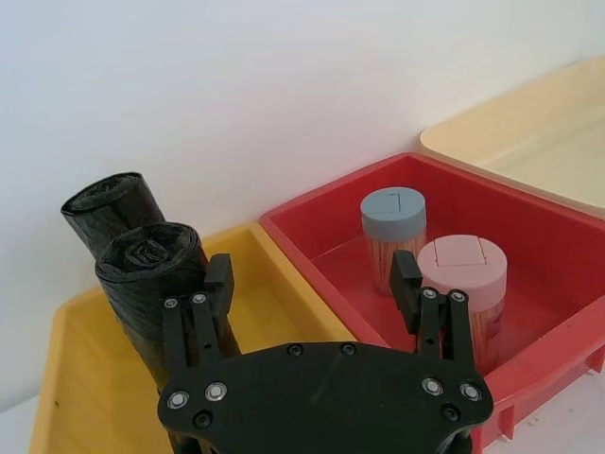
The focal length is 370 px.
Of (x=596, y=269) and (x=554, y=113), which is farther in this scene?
(x=554, y=113)

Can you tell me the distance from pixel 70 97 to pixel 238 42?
0.130 meters

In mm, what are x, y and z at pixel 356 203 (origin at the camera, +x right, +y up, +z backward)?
(57, 26, -388)

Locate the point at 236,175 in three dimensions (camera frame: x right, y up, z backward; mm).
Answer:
(-57, 46, -326)

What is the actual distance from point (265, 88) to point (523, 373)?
0.271 m

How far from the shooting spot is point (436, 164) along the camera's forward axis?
1.205 ft

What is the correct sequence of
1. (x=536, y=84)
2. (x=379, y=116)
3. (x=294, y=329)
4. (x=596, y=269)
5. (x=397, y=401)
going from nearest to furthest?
(x=397, y=401), (x=596, y=269), (x=294, y=329), (x=379, y=116), (x=536, y=84)

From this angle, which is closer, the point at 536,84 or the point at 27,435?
the point at 27,435

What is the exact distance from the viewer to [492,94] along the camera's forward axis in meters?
0.467

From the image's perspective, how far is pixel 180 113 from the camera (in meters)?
0.286

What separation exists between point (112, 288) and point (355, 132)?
0.294 metres

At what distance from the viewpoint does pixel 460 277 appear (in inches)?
7.96

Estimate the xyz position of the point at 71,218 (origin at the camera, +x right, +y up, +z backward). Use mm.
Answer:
(-133, 6, -213)

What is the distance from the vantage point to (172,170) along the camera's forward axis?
29.5 centimetres

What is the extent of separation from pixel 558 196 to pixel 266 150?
233 mm

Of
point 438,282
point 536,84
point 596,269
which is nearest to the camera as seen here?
point 438,282

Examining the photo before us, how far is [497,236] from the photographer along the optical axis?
323mm

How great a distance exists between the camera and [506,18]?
430 mm

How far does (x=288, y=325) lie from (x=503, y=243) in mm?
199

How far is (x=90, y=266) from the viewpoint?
0.303 meters

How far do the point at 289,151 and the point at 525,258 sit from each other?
8.75 inches

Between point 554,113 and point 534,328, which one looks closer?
point 534,328

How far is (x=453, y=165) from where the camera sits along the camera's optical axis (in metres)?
0.354
